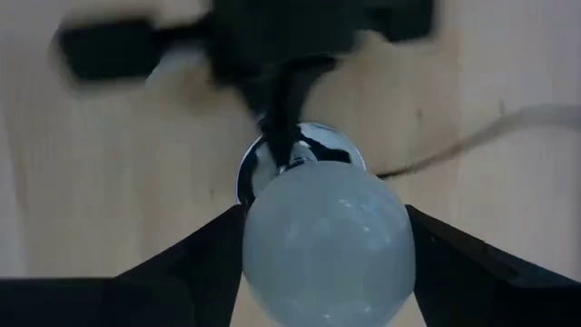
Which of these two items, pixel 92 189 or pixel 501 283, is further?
pixel 92 189

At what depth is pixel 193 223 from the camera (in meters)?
0.226

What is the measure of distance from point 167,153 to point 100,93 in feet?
0.212

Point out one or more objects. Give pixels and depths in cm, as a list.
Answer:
- lightbulb [329, 243]: 8.4 cm

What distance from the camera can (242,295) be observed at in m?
0.235

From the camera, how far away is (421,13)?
15.8cm

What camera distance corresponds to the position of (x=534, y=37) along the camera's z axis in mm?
236

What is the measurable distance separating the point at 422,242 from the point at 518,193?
22.1cm

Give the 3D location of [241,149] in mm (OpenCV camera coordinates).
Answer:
(-39, -12, 225)

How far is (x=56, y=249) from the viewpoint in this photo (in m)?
0.219

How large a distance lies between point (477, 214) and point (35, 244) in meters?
0.348

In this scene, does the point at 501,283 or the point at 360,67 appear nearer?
the point at 501,283

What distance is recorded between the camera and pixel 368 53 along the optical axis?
0.227 m

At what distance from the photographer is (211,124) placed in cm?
22.1

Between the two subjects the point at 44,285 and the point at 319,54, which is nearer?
the point at 44,285

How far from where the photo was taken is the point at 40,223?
21.7cm

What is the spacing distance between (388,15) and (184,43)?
0.348 feet

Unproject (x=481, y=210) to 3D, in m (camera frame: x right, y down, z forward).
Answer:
(0.158, 0.037, 0.245)
